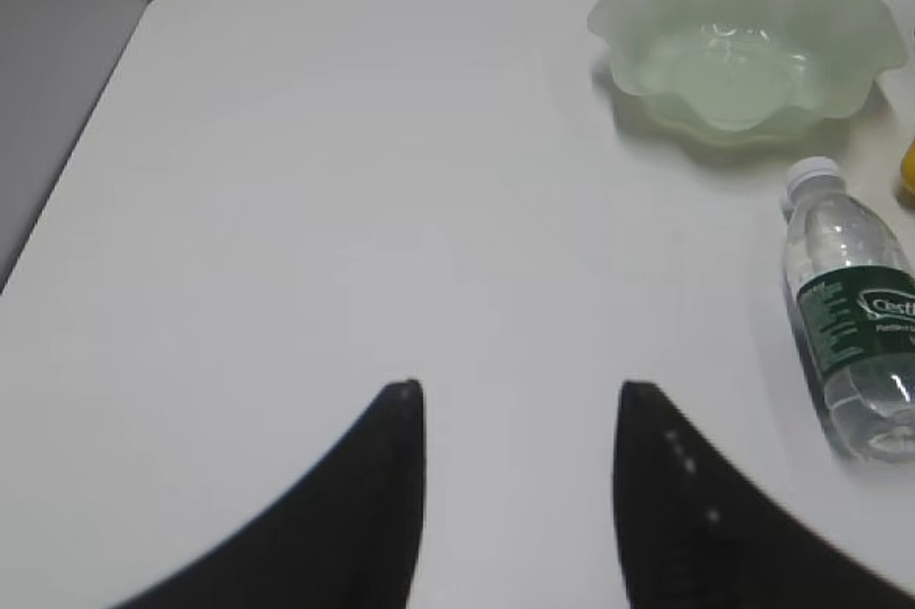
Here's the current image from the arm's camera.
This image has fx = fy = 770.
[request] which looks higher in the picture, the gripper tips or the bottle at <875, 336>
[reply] the bottle at <875, 336>
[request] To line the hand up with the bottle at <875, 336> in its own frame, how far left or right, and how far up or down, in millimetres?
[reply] 171 to the right, 100 down
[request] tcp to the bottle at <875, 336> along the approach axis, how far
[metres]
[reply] 0.221
